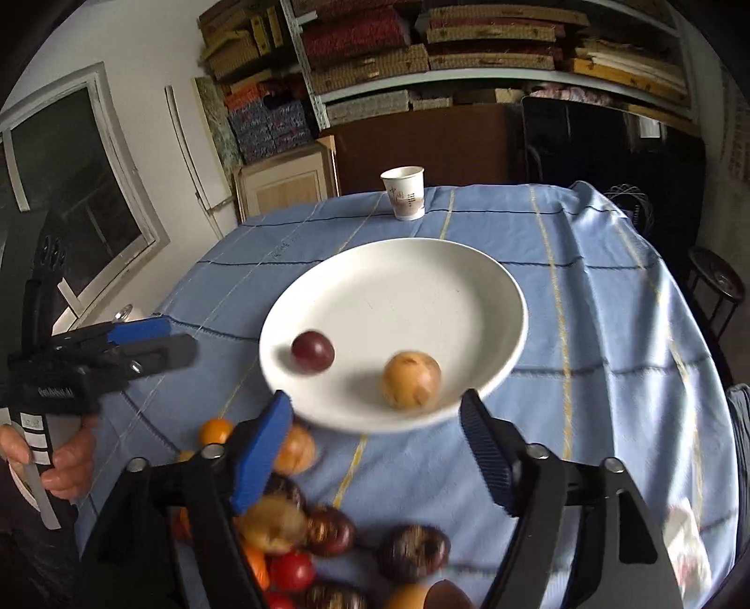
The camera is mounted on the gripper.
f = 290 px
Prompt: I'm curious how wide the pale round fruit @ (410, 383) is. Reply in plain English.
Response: About 1.7 inches across.

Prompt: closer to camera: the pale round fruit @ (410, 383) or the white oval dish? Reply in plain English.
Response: The pale round fruit, by the look of it.

